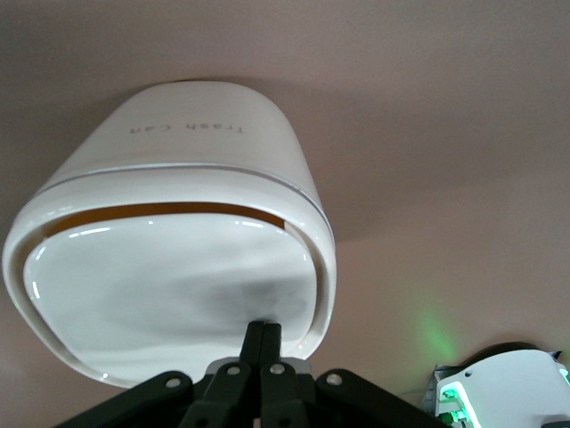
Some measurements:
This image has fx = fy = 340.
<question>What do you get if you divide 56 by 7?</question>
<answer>Dividing 56 by 7 gives 8.</answer>
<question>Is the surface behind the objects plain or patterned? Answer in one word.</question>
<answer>Plain</answer>
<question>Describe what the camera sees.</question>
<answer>A glossy white bin with a rounded lid takes up much of the left side, seen from above on a plain pinkish-beige surface. Black gripper parts reach in from the bottom edge. At the lower right is part of a white device with glowing green lights, which cast a green patch nearby.</answer>
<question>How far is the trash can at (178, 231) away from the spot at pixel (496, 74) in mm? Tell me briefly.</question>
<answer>Around 237 mm.</answer>
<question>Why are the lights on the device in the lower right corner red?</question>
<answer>They're not red; they're green.</answer>
